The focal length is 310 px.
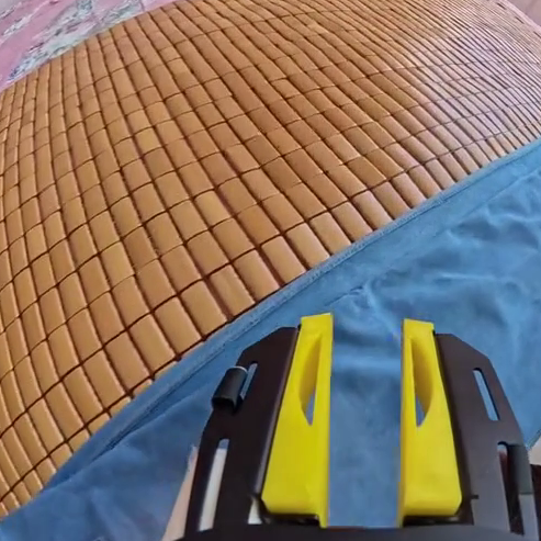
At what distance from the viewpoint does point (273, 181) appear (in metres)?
0.258

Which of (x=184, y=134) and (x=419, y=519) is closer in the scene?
(x=419, y=519)

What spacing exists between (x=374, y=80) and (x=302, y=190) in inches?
7.51

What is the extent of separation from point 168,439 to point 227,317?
8.6cm

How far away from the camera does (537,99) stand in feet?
1.083

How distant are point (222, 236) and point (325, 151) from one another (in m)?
0.120

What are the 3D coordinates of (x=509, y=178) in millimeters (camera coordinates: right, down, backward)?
(239, -109, -252)

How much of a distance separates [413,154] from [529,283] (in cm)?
16.3

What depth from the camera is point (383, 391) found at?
0.581ft

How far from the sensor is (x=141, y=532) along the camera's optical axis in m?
0.145

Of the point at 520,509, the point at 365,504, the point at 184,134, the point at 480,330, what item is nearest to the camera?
the point at 520,509

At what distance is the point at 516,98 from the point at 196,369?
1.713 feet

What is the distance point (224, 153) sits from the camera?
0.899ft

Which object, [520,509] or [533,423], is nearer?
[520,509]

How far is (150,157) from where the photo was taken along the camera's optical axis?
0.274 metres

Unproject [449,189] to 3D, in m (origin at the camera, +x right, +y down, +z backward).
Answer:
(0.156, -0.080, -0.245)

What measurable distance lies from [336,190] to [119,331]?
0.195 m

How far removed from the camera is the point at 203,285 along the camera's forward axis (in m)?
0.218

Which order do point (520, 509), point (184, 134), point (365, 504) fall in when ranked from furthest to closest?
point (184, 134) > point (365, 504) > point (520, 509)

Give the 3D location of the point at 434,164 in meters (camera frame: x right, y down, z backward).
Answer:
(0.148, -0.107, -0.259)

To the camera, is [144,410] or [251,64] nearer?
[144,410]

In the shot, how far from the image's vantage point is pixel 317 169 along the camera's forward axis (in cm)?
26.0

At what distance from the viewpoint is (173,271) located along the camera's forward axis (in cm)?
22.5
